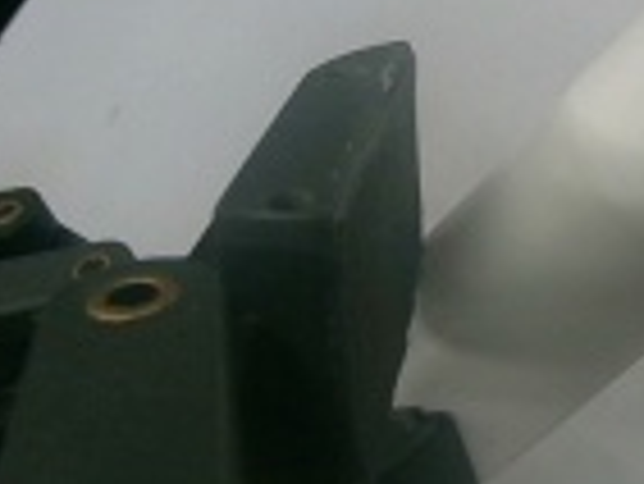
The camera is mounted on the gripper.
Measure the point at x=449, y=417 to the point at x=175, y=61, straight line. [inches] Answer: approximately 9.8 in
Distance from camera: which is greater, the point at x=600, y=294 or the point at x=70, y=449? Answer: the point at x=600, y=294
Is it the case that the point at x=449, y=417 is closer to the camera than the point at x=175, y=61? Answer: yes
Estimate the distance that separates the point at x=600, y=294 and the point at x=34, y=20. [inches] Answer: approximately 15.8 in
Tell me the distance between the camera and the point at x=632, y=235. [inches] Answer: approximately 3.5 in
The point at x=618, y=394: more than 3.4 in from the lens or not? Answer: yes
I need to know: is the point at x=34, y=20 over 40 in from the camera? Answer: no
